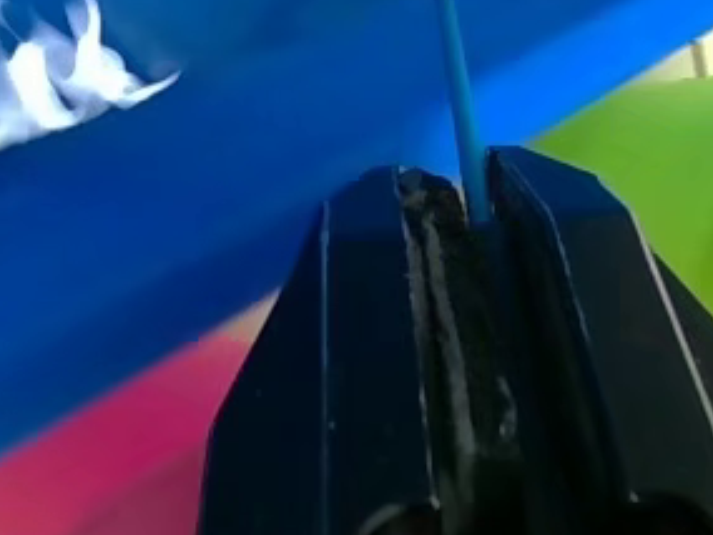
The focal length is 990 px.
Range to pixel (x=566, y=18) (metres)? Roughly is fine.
0.14
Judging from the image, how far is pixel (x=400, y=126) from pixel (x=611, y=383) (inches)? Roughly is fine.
2
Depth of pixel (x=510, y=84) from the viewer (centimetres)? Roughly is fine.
12
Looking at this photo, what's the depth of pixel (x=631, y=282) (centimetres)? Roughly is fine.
7
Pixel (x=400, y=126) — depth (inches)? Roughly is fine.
4
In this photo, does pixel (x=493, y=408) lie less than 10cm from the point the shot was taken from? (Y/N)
Y
